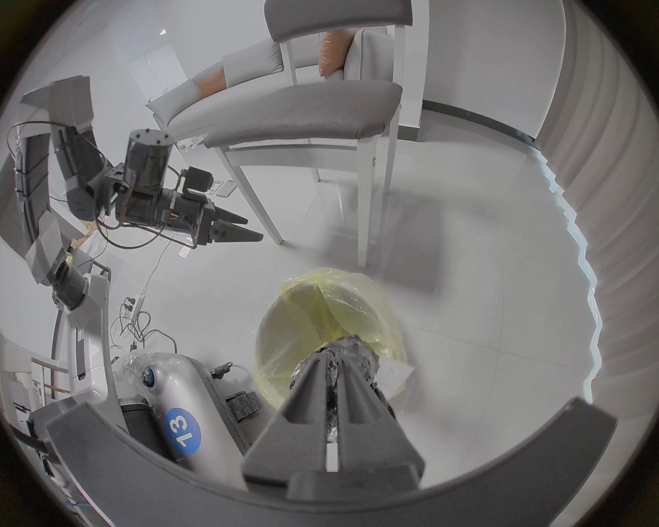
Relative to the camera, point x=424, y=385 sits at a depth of 392 mm.
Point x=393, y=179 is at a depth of 752 mm.
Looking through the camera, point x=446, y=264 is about 536 mm away.
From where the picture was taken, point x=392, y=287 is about 533 mm away.
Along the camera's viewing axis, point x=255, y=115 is 273 mm out.
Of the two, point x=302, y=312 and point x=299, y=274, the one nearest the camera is point x=302, y=312.
